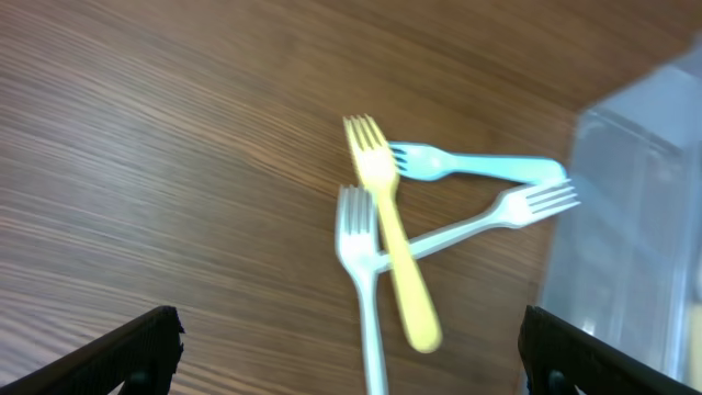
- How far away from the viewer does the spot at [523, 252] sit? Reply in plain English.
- About 26.7 centimeters from the camera.
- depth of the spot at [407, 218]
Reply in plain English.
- Looks like 25.0 centimeters.
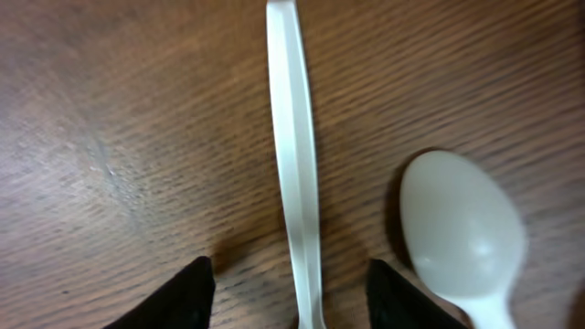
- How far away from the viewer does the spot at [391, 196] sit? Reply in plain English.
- About 9.5 centimeters from the camera.
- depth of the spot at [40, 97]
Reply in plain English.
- Looks like 9.0 centimeters.
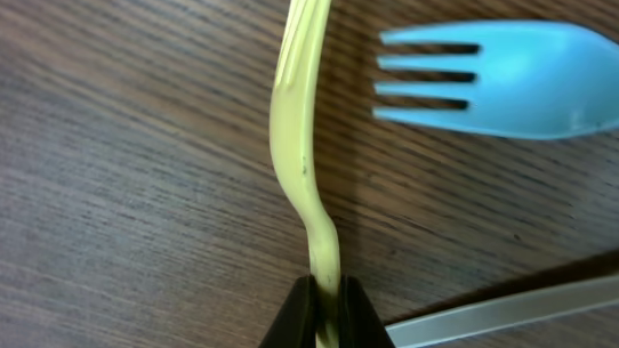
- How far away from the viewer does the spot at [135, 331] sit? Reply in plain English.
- About 12.1 centimeters from the camera.
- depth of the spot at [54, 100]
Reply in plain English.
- Looks like 9.6 centimeters.
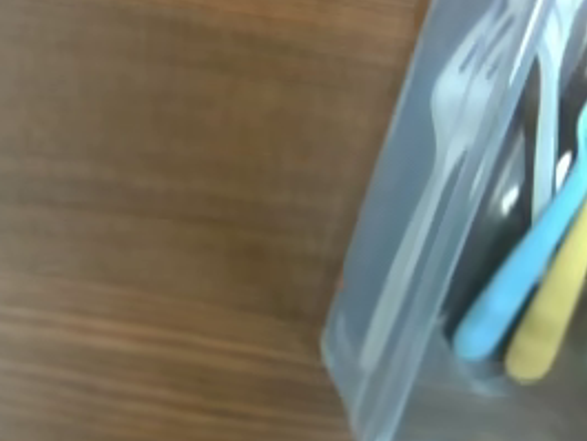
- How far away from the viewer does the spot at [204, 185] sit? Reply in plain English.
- About 30.8 centimeters from the camera.
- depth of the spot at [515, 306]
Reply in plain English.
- Looks like 35.1 centimeters.
